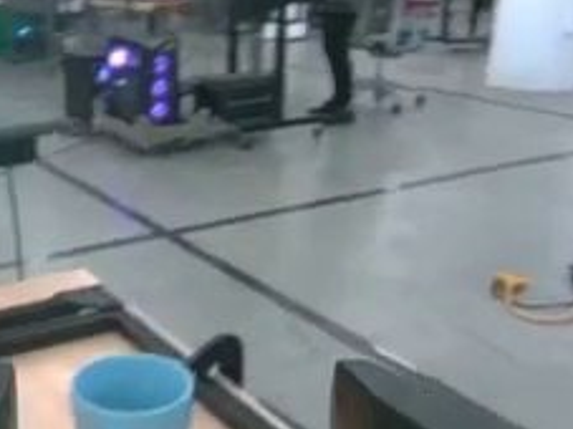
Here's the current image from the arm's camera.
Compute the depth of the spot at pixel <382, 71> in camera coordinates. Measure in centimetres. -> It's 664.3cm away.
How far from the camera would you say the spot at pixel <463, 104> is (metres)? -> The spot at pixel <463, 104> sits about 6.222m away.
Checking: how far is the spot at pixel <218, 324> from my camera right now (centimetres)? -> I'd say 283.9cm.
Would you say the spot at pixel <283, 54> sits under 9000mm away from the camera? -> yes
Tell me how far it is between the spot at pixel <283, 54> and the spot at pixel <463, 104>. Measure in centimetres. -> Roughly 162.9cm.
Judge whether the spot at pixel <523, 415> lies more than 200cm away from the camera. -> yes
